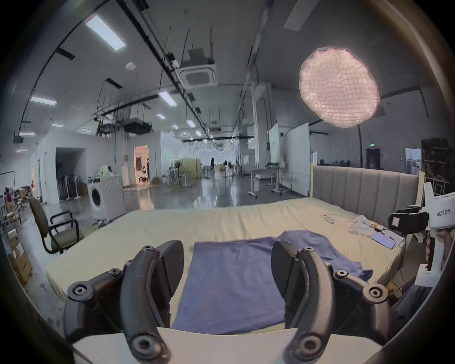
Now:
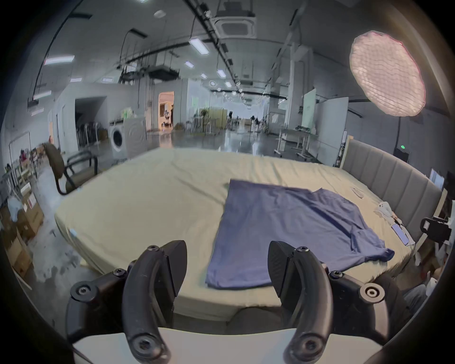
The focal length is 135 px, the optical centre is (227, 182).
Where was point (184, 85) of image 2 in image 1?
[157, 138]
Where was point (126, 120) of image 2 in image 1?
[102, 178]
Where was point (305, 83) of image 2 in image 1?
[268, 119]
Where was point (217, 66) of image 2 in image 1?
[186, 116]
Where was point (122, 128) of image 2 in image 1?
[99, 187]
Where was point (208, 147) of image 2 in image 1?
[185, 200]
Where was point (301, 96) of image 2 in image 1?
[266, 132]
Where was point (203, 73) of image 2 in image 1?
[175, 123]
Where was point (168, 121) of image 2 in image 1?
[145, 176]
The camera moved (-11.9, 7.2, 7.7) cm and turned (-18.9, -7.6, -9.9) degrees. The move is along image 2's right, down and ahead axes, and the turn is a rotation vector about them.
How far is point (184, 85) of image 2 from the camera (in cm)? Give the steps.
Match in image 1: (157, 138)
Lens distortion: too large to triangulate
Depth ≈ 550.2 cm
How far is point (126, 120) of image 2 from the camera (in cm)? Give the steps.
Match in image 1: (102, 178)
Lens distortion: too large to triangulate
Depth ≈ 173.9 cm
